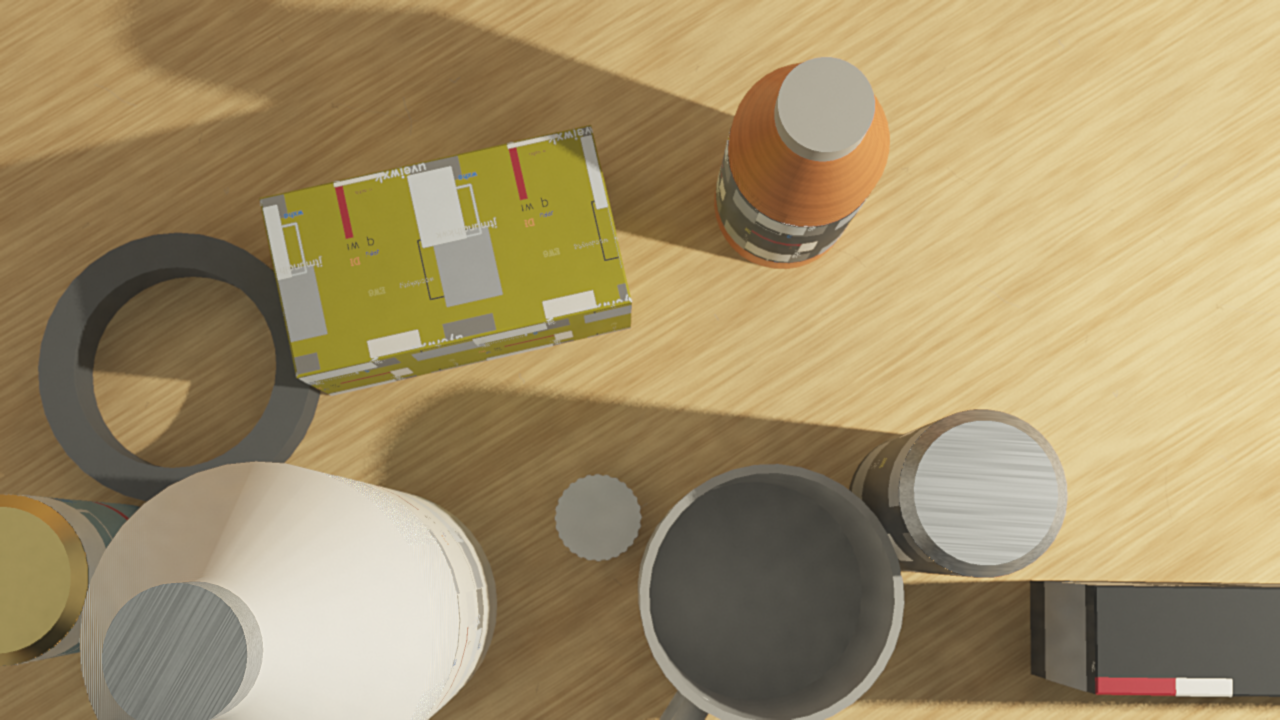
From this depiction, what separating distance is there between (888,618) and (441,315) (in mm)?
186

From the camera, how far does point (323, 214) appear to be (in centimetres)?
60.7

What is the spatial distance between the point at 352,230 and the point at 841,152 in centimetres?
17.9

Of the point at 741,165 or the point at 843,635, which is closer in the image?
the point at 741,165

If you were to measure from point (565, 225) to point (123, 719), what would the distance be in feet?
0.841

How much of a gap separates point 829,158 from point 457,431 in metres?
0.207

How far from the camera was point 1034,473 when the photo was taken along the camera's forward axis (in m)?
0.540

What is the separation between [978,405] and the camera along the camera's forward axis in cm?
67.7

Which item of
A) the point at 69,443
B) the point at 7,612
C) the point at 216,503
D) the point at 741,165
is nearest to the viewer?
the point at 216,503

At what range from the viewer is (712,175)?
2.251ft

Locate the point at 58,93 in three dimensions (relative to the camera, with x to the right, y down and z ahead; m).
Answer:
(-0.231, -0.106, 0.687)

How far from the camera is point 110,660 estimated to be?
1.172 feet

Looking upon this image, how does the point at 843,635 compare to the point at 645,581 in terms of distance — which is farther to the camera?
the point at 843,635

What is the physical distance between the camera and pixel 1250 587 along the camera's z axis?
57.8 centimetres

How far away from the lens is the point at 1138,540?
26.46 inches

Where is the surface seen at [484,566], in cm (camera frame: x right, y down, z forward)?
(-5.8, 7.6, 64.1)

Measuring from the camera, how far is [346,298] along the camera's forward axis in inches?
23.78
